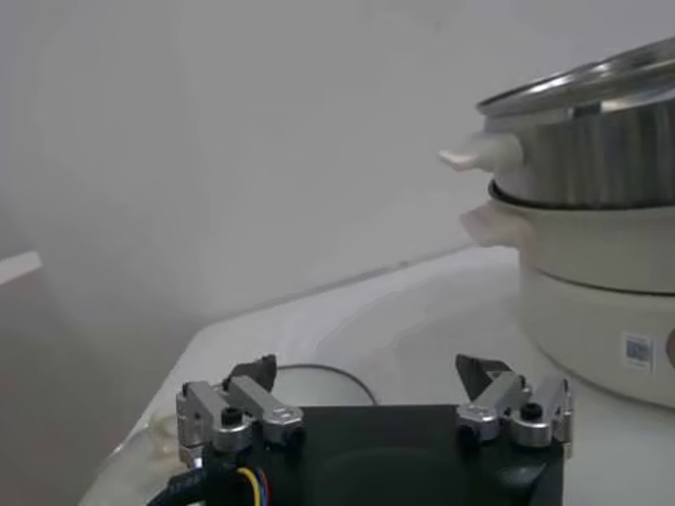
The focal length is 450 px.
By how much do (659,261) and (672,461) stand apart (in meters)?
0.116

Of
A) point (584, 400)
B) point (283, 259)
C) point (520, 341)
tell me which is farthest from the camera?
point (283, 259)

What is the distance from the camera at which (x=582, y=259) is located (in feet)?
0.937

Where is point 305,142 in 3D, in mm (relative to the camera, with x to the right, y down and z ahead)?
(-46, -161, 662)

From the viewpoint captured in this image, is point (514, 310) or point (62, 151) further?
point (62, 151)

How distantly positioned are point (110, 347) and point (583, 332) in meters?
0.718

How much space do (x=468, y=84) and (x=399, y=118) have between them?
107 mm

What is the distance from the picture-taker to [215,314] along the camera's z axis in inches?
29.15

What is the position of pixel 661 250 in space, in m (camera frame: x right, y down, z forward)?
(0.180, -0.001, 0.245)

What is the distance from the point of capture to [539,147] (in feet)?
0.914

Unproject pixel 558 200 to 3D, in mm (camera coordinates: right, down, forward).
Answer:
(139, -33, 281)

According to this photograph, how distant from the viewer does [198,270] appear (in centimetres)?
71.8

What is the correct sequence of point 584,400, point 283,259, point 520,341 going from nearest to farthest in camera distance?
1. point 584,400
2. point 520,341
3. point 283,259

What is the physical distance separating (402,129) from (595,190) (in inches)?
16.89

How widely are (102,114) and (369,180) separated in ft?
1.294

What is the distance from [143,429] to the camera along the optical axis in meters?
0.481

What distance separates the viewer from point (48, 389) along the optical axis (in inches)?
30.69

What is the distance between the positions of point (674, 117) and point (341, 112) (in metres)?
0.481

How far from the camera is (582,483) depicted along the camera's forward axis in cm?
26.1

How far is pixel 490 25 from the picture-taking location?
617 millimetres

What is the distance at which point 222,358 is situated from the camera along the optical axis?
59.4 cm

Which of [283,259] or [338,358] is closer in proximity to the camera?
[338,358]

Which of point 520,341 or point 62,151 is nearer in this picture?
point 520,341
